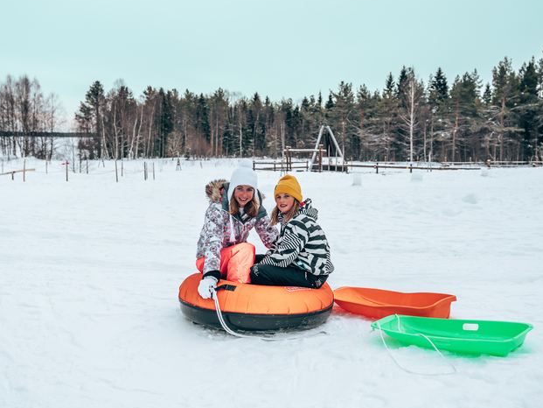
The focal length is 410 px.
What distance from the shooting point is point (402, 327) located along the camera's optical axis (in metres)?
3.39

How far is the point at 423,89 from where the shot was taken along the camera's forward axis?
38.5 meters

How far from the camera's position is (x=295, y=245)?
3.40 metres

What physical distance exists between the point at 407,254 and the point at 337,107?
124ft

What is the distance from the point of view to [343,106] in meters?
41.5

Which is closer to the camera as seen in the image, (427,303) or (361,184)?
(427,303)

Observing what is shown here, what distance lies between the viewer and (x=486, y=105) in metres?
36.1

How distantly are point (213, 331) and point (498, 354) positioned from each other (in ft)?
6.95

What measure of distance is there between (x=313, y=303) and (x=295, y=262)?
0.39 metres

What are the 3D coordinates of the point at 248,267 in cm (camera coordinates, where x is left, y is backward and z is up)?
(20, -349, -55)

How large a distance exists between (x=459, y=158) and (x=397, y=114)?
7.37 m

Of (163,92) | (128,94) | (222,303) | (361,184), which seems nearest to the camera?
(222,303)

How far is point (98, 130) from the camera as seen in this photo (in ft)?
122

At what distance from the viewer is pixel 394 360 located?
111 inches

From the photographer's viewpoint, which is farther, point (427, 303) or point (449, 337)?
point (427, 303)

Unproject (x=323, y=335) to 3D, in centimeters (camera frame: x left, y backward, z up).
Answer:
(-42, -332, -107)

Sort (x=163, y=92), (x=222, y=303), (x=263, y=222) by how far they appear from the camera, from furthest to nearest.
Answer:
(x=163, y=92) > (x=263, y=222) > (x=222, y=303)

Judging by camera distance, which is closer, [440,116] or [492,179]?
[492,179]

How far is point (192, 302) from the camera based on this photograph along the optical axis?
10.9 feet

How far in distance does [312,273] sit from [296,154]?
159 ft

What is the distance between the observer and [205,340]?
3.23 m

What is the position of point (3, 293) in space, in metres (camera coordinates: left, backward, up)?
(2.86, -4.18, -0.96)

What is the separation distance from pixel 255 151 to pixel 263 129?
409cm
